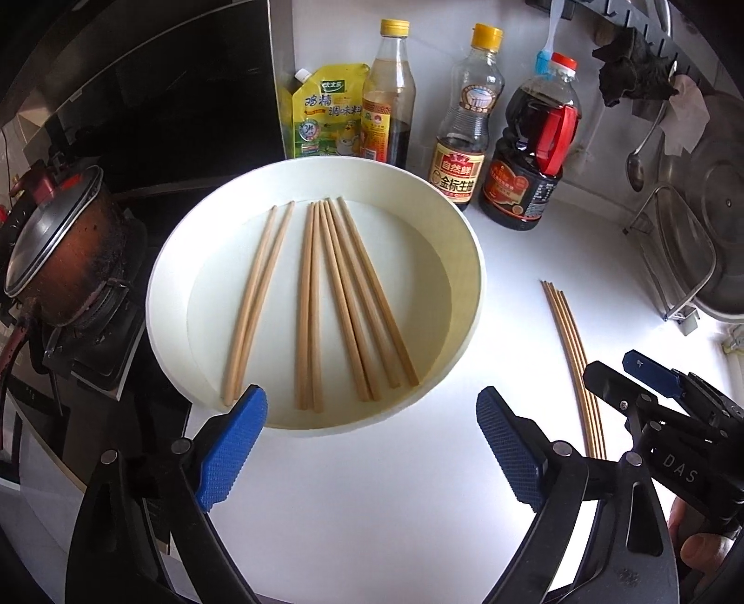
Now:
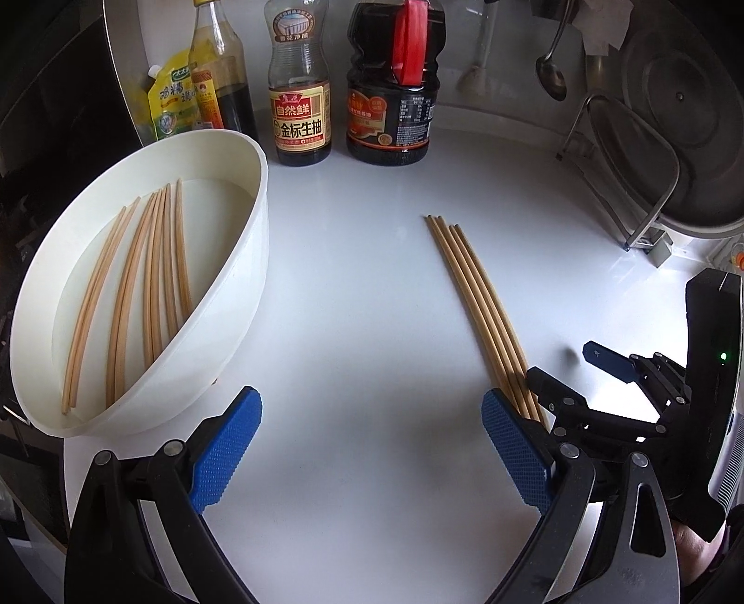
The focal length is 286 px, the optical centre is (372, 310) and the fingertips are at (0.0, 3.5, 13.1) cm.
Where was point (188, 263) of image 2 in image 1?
[381, 285]
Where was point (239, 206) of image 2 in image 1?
[418, 247]
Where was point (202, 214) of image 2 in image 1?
[380, 242]
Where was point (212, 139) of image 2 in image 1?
[393, 175]
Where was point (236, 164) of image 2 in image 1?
[415, 206]
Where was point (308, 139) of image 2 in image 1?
[460, 194]
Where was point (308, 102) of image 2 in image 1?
[471, 166]
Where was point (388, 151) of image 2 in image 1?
[514, 217]
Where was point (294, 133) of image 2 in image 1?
[451, 186]
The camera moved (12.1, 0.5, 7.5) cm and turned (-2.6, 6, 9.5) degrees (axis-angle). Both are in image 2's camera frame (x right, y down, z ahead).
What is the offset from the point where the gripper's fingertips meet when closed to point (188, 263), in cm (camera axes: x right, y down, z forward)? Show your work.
Same point in image 1: (381, 285)
Lens distortion: too large to triangulate
Depth by eye ≈ 19.0 cm
Right of the camera ≈ -14.5 cm
Down from the camera ≈ -3.7 cm
From the fingertips = (right, down, depth) - fingertips = (-14.5, -3.7, 19.0) - (0.0, 3.5, 13.1) = (-14.5, -7.2, 5.9) cm
If I closed now, would that point be between the fingertips? no
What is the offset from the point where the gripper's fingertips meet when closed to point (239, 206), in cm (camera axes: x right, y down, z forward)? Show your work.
Same point in image 1: (418, 247)
Lens distortion: too large to triangulate
Depth by eye ≈ 22.3 cm
Right of the camera ≈ -11.8 cm
Down from the camera ≈ -9.2 cm
From the fingertips = (right, down, depth) - fingertips = (-11.8, -9.2, 22.3) - (0.0, 3.5, 13.1) = (-11.8, -12.7, 9.2) cm
If I closed now, would that point be between the fingertips? no
